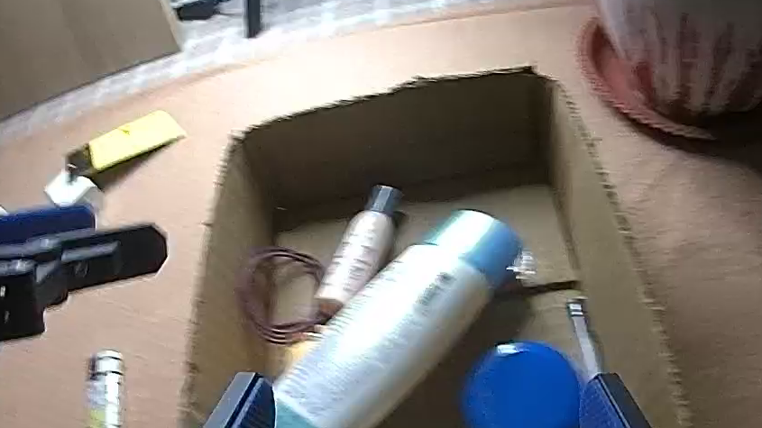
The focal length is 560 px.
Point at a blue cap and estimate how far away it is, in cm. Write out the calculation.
Pixel: (481, 246)
Edge pixels: (446, 220), (510, 263)
Span in the image = sqrt((510 - 446)**2 + (263 - 220)**2) = 77 px
Real span ~ 3.6 cm
Depth = focal length * real span / span in the image = 560 * 3.6 / 77 = 26.2 cm
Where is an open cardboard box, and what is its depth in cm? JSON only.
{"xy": [594, 188], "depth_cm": 22.8}
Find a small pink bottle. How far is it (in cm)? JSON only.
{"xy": [360, 251], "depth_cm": 26.8}
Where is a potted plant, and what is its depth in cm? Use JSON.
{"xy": [702, 8], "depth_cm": 21.8}
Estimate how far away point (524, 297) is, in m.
0.26
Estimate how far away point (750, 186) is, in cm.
27.7
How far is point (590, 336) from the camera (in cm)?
23.9
